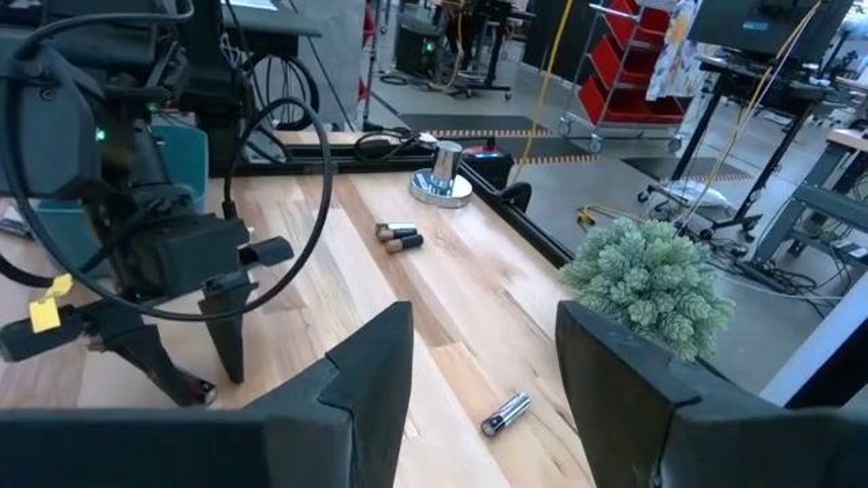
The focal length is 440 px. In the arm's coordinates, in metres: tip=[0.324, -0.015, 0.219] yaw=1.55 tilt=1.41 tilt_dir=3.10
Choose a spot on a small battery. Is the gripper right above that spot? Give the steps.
Small battery: pixel (517, 405)
Where the gripper would land: below the picture
Error right in the picture ≈ 0.085 m
Error up in the picture ≈ 0.162 m
Picture right, in the arm's axes = (cos(yaw), sin(yaw)) = (cos(1.55), sin(1.55)) = (0.021, 1.000)
Picture up, in the arm's axes = (-sin(yaw), cos(yaw)) = (-1.000, 0.021)
Move = error right * picture right + error up * picture up = 0.085 * (0.021, 1.000) + 0.162 * (-1.000, 0.021) = (-0.160, 0.088) m
New position = tip + move = (0.324, -0.015) + (-0.160, 0.088) = (0.164, 0.073) m
Distance to move = sqrt((-0.160)^2 + 0.088^2) = 0.183 m
Lined up (within 0.02 m)? 0.183 >= 0.02, so no
